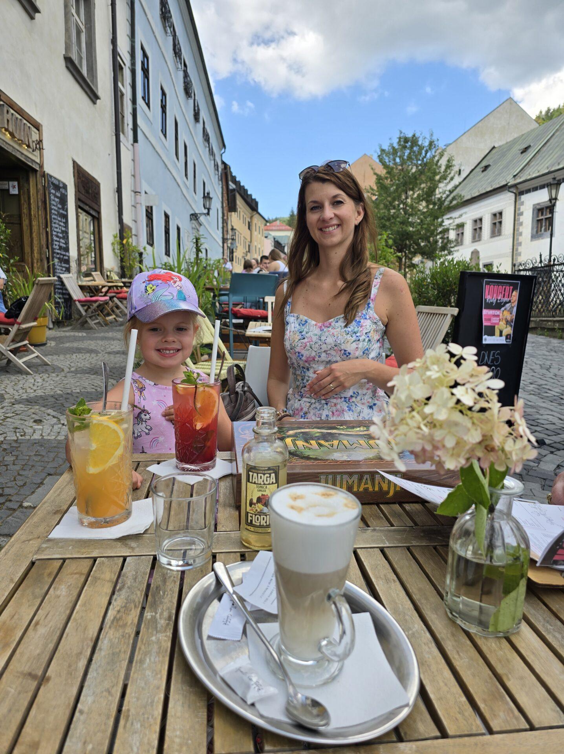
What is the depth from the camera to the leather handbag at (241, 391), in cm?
222.3
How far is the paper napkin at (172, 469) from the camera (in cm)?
129.8
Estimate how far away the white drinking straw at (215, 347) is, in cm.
134.9
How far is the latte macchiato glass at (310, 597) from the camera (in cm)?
59.6
